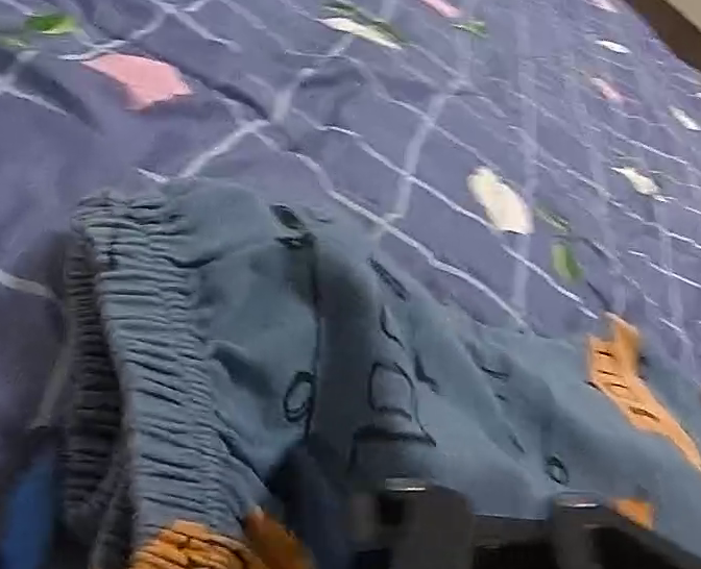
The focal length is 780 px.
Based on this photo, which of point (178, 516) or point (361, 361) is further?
point (361, 361)

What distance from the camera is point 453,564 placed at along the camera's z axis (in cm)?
8.5

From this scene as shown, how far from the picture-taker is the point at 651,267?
48.7 cm

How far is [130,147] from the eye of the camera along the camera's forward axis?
0.767 ft

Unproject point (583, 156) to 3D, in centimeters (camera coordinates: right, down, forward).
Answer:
(17.8, -9.3, 56.6)

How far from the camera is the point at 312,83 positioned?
1.170 ft

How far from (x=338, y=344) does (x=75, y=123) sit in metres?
0.120

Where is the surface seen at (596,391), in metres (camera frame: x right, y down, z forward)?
(0.096, 0.041, 0.291)

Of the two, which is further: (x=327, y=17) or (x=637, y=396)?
(x=327, y=17)

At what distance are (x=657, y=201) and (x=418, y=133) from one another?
0.301 meters

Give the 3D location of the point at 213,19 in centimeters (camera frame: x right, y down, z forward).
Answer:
(-6.1, -12.4, 34.7)

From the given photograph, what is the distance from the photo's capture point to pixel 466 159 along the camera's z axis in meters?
0.395

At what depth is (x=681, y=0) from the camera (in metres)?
1.718

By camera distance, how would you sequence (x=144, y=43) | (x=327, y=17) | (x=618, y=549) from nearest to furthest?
1. (x=618, y=549)
2. (x=144, y=43)
3. (x=327, y=17)

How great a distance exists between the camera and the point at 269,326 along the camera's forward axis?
162mm

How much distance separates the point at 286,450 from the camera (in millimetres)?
148

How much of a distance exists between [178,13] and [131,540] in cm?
26.6

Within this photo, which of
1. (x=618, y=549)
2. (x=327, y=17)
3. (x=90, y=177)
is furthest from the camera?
(x=327, y=17)

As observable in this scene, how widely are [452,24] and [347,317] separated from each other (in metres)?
0.493

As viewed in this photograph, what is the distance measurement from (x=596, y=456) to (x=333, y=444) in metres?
0.145

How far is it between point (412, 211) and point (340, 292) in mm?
163

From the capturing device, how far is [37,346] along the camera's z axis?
0.167 metres

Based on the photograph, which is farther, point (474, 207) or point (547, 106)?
point (547, 106)
